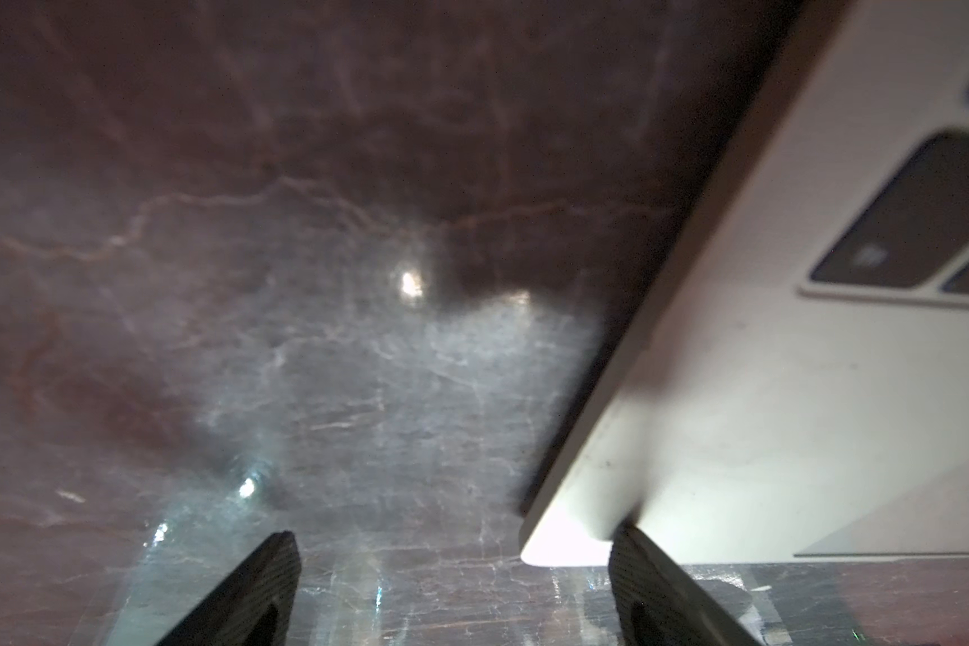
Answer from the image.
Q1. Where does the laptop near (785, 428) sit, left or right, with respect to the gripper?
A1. right

